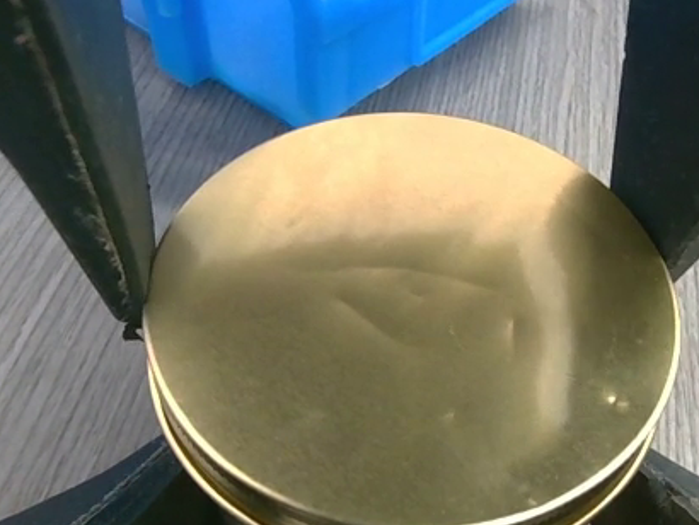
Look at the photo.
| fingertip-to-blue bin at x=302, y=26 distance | 10 centimeters |
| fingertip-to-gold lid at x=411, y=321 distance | 6 centimeters |
